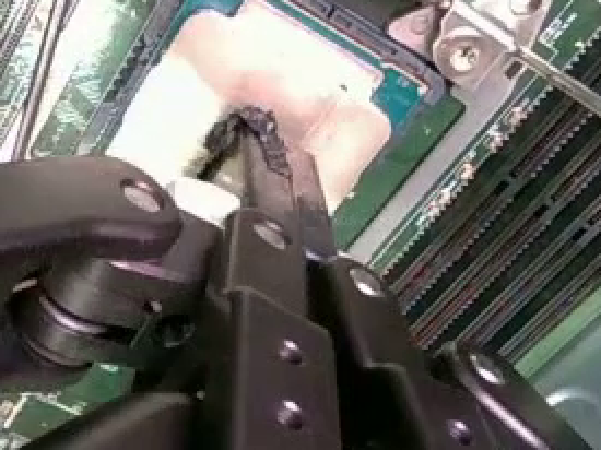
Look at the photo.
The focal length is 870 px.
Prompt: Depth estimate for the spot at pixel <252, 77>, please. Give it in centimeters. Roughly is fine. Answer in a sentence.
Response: The camera sees the spot at pixel <252, 77> at a depth of 15 centimeters.

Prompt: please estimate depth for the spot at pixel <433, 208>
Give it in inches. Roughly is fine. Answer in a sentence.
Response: In camera coordinates, the spot at pixel <433, 208> has a depth of 7 inches.

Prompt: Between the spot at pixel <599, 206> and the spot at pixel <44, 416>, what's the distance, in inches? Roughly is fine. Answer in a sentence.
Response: Measured in 3D, the distance from the spot at pixel <599, 206> to the spot at pixel <44, 416> is 5 inches.

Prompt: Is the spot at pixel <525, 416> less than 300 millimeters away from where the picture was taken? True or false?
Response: True.

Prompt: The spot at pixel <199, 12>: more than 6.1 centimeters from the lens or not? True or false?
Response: True.

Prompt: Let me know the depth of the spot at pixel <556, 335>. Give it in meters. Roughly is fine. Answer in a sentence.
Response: Along the camera's viewing axis, the spot at pixel <556, 335> is 0.20 meters out.

